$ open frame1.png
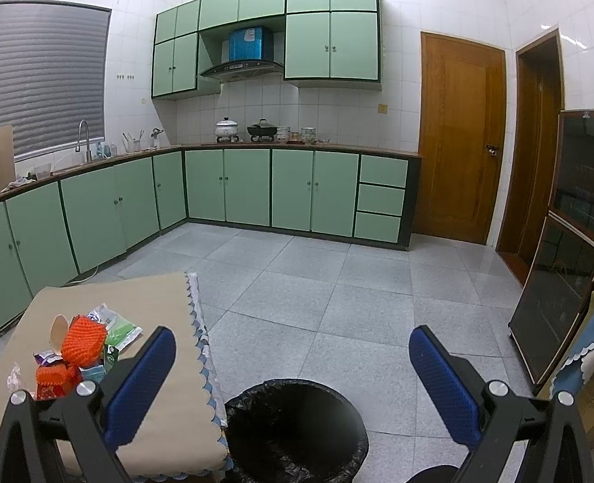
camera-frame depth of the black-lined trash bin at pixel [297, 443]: 2.3 feet
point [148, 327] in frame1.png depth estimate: 1.8 feet
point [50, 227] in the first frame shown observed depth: 4.3 feet
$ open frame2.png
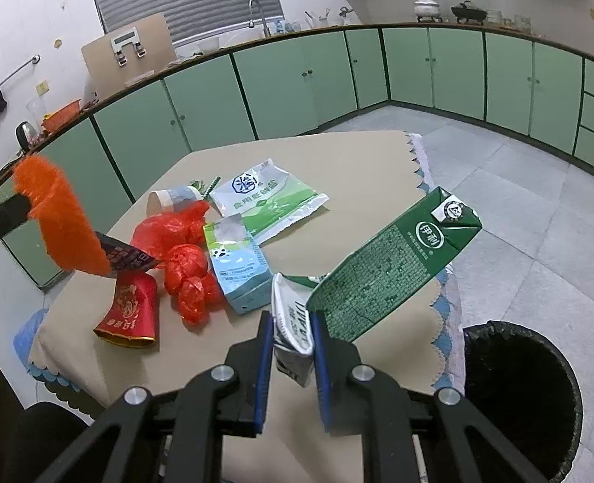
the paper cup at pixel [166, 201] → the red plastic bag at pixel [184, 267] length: 0.4 feet
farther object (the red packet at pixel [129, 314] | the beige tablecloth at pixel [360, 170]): the beige tablecloth
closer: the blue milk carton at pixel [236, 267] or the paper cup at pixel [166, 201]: the blue milk carton
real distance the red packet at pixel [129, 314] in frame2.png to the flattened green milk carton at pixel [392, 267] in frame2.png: 0.9 feet
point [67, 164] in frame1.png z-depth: 5.7 feet
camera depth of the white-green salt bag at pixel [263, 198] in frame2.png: 1.4 feet
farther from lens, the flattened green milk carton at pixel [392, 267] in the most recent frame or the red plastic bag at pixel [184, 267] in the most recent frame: the red plastic bag
